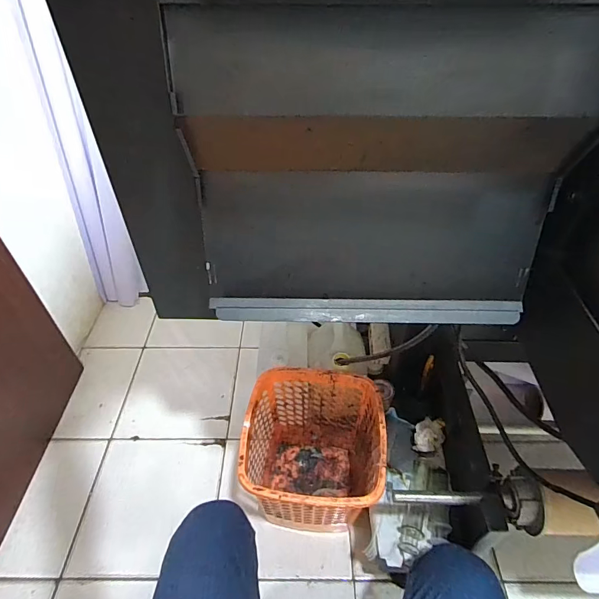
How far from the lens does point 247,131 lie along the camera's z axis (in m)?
0.369

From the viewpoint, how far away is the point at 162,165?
1.341 ft

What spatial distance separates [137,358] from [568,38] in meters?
1.277

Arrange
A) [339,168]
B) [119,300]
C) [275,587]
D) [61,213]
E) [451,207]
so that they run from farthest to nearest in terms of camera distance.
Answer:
[119,300], [61,213], [275,587], [451,207], [339,168]

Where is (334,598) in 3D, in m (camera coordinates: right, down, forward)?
(0.069, 0.595, 0.788)

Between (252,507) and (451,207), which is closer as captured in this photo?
(451,207)

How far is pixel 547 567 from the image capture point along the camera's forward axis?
81.7 centimetres

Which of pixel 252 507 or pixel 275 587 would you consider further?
pixel 252 507

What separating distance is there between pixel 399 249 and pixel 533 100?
20.0 cm

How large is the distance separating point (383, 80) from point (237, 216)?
21.4 centimetres

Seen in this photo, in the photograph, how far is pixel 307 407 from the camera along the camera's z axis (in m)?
0.957

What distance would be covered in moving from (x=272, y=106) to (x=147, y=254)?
25.3 centimetres

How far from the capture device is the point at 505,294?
45.4 cm

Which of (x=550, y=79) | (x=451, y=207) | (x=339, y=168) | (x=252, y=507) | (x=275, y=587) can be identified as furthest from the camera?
(x=252, y=507)

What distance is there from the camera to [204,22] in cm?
31.2

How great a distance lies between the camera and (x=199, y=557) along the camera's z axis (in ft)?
1.965

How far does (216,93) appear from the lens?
0.344m

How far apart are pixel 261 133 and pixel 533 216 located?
0.289 metres

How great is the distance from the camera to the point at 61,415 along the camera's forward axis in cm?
112.2

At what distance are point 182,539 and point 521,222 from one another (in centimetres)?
66.7

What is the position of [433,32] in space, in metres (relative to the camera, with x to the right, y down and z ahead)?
(0.110, -0.217, 0.323)

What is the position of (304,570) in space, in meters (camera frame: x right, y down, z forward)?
(0.011, 0.579, 0.846)

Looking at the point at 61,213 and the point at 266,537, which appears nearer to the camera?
the point at 266,537
